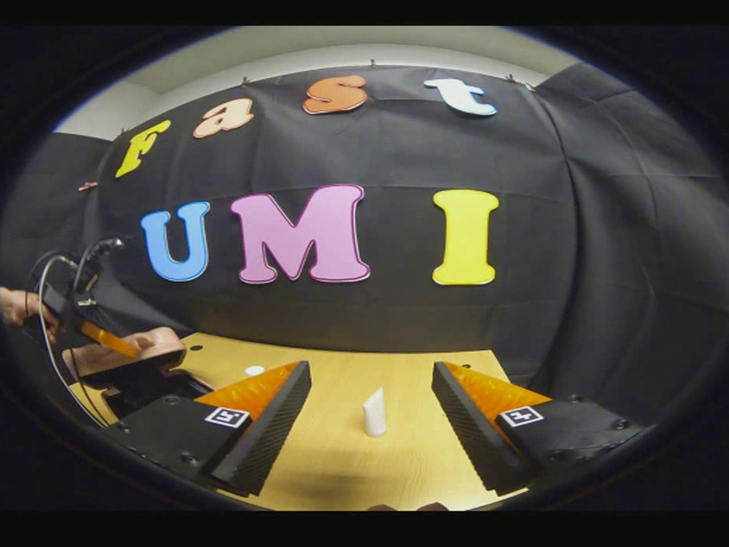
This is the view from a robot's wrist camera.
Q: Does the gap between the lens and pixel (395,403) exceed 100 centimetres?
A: No.
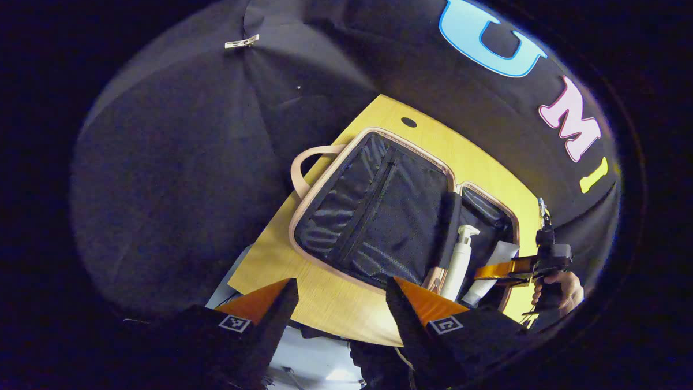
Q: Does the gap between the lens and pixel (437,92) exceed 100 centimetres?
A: No.
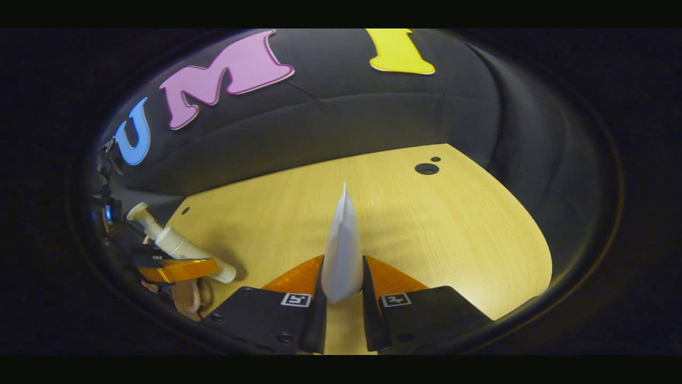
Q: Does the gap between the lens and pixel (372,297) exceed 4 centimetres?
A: Yes.
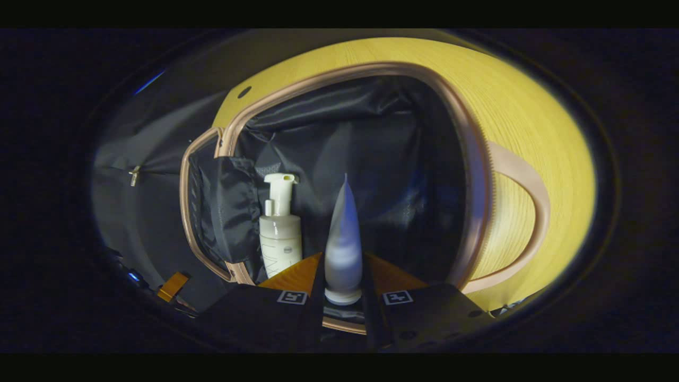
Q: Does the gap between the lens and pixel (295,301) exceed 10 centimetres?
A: No.
